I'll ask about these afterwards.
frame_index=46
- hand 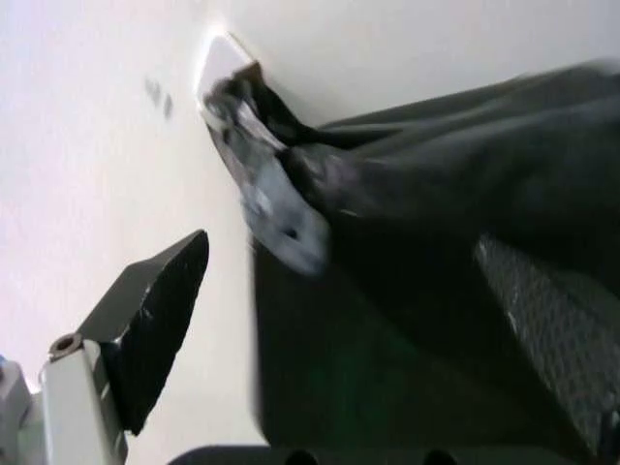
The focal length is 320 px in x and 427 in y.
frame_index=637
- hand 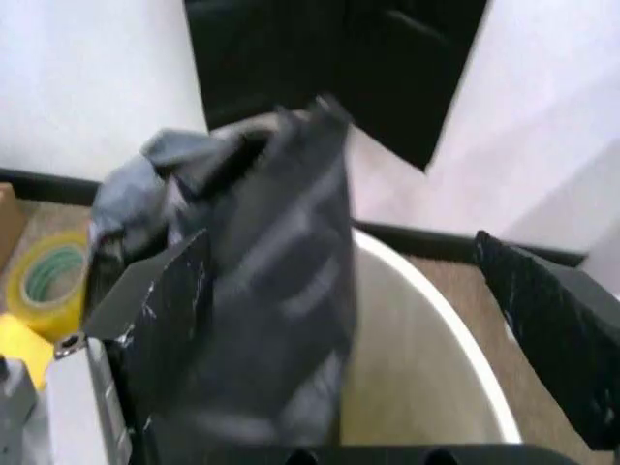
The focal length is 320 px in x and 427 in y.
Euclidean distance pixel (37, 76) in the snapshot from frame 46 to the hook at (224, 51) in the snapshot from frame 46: 25 cm
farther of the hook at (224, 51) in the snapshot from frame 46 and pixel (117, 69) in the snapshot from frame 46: pixel (117, 69) in the snapshot from frame 46
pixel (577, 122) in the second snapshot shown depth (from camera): 39 cm
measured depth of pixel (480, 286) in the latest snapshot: 56 cm
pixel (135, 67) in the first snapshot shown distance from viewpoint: 28 cm
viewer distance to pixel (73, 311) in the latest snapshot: 45 cm
